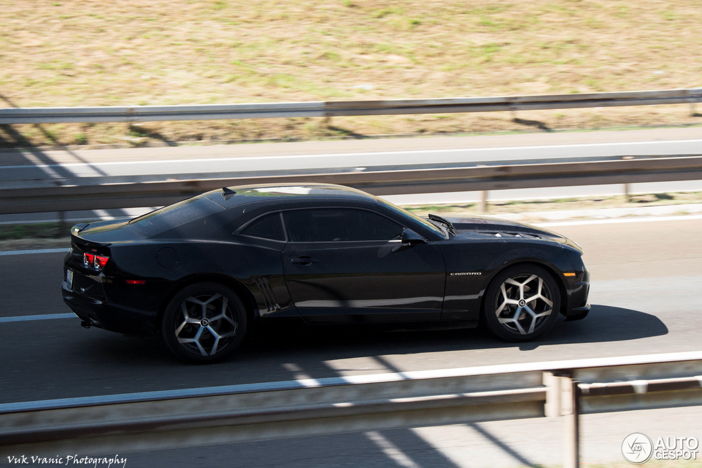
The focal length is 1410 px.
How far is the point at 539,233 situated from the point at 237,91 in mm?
23862

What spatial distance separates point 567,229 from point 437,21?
26200 mm

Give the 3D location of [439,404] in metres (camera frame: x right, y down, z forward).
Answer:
(0.32, 0.61, 5.08)

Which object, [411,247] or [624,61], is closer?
[411,247]

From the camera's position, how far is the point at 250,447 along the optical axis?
8.27 metres

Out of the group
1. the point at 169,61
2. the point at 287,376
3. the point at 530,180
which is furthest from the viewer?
the point at 169,61

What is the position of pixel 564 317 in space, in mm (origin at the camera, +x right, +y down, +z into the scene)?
(1960, 770, 12922)

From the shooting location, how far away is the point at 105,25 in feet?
134

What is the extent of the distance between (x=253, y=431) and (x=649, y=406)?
1.58 metres

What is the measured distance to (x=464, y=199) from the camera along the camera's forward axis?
2323cm

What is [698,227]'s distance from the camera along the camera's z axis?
19156 mm

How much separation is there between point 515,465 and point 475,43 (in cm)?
3520

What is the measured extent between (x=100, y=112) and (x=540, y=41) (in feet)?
58.7

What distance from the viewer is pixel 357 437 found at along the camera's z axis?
853cm

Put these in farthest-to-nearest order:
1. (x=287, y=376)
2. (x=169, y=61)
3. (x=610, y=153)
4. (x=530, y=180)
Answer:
(x=169, y=61) → (x=610, y=153) → (x=530, y=180) → (x=287, y=376)

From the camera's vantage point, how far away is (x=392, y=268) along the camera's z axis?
35.4ft

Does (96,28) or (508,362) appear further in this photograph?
(96,28)

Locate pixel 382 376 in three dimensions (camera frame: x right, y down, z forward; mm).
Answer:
(224, 1014, 10016)

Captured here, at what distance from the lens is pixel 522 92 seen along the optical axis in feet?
122

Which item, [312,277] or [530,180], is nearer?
[312,277]

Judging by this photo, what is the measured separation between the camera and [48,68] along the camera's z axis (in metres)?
36.3

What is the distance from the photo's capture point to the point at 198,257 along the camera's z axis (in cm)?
1021

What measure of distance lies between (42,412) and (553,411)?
6.13 feet
